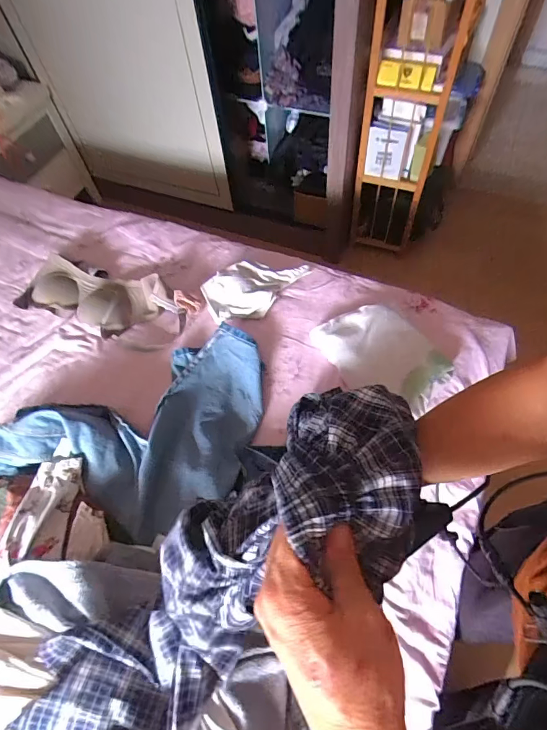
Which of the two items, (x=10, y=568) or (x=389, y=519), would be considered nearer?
(x=389, y=519)

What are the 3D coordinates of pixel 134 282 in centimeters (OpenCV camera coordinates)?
(-33.1, -19.5, 94.7)

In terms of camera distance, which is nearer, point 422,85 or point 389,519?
point 389,519

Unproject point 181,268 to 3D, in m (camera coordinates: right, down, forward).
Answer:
(-0.231, -0.242, 0.997)

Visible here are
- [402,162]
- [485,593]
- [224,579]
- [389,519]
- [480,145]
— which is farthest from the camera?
[480,145]

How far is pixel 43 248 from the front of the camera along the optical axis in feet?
3.480

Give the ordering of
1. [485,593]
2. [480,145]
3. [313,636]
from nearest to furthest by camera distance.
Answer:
[313,636], [485,593], [480,145]

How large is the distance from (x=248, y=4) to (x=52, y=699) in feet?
5.167

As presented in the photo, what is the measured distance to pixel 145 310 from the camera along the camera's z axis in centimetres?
91.1

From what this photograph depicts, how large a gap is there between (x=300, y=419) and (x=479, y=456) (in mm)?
378

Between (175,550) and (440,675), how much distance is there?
1.650ft

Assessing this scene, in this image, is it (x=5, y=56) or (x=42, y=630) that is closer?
(x=42, y=630)

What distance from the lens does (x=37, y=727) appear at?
452mm

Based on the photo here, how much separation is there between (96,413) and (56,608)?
324mm

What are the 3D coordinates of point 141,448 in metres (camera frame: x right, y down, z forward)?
(-0.224, 0.143, 0.677)

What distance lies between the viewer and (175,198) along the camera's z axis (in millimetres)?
1700

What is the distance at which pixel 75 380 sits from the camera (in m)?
0.863

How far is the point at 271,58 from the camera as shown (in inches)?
48.35

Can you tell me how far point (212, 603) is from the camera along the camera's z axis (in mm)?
325

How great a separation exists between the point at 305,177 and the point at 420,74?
19.90 inches

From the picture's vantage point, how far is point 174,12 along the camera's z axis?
1.029m

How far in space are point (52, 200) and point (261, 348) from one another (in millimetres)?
820

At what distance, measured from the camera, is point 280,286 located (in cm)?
92.9
